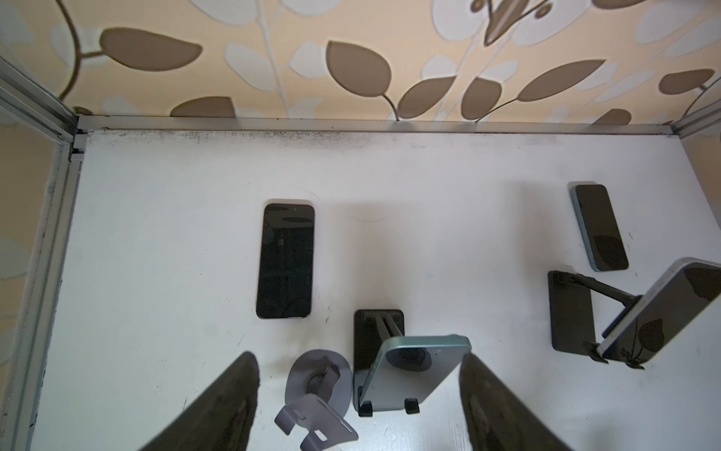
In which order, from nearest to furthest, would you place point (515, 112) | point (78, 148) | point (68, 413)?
1. point (68, 413)
2. point (78, 148)
3. point (515, 112)

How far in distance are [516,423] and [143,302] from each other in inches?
15.64

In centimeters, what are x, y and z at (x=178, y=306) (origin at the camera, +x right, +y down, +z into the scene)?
(-22.7, 9.8, 31.5)

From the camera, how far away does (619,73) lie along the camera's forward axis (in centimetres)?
41.1

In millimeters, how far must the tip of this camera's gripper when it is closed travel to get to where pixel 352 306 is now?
260

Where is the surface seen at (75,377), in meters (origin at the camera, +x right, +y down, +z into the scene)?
(-0.320, 0.162, 0.282)

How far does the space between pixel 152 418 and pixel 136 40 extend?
15.78 inches

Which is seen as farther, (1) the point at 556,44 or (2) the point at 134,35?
(1) the point at 556,44

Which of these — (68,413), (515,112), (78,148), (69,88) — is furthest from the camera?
(515,112)

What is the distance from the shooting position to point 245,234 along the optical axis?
1.150 ft

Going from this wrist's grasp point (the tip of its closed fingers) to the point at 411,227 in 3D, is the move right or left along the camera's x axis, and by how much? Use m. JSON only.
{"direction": "right", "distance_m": 0.080}

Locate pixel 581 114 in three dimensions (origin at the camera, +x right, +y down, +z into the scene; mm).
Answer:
(443, -204, 502)

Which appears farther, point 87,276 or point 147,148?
point 147,148

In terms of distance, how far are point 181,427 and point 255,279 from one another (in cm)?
29.3

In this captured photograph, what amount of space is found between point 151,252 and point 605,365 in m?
0.67

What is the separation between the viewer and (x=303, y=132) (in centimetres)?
40.3

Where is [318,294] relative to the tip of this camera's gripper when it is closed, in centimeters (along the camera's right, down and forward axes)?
(-5.7, 4.0, 25.1)

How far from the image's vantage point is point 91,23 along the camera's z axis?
0.26 m

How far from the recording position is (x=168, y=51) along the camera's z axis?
29.8cm

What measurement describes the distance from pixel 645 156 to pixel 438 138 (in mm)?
453

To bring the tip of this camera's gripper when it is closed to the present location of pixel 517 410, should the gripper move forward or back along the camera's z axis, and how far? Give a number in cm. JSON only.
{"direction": "back", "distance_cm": 2.8}

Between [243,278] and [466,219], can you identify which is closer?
[243,278]

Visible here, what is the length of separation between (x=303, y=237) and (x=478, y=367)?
0.30 m

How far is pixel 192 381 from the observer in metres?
0.30

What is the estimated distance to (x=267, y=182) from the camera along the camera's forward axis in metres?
0.37

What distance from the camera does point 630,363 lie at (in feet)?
1.06

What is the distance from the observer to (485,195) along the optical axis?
1.404 feet
